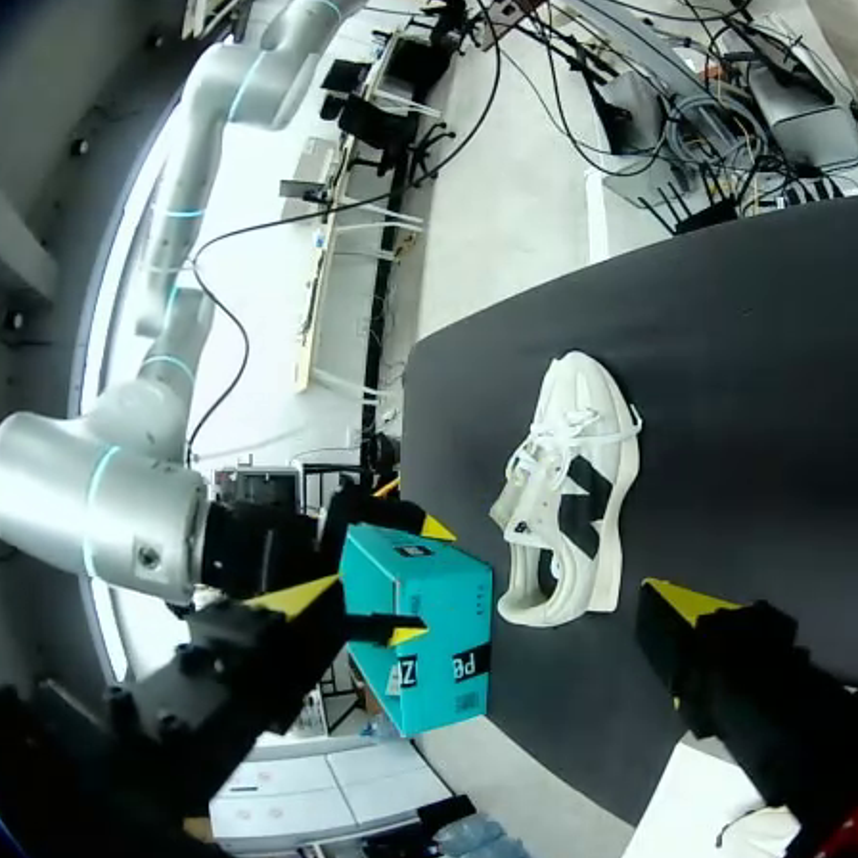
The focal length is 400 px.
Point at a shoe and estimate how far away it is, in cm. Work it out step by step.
Location: (564, 493)
Opposite edges: (503, 481), (623, 500)
Span in pixels = √((623 − 503)² + (500 − 481)²) = 121 px
Real span ≈ 12.2 cm
Depth = focal length × real span / span in pixels = 400 × 12.2 / 121 = 40.3 cm
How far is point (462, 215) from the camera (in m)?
2.333
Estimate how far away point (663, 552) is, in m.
0.357
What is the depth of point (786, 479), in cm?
25.8
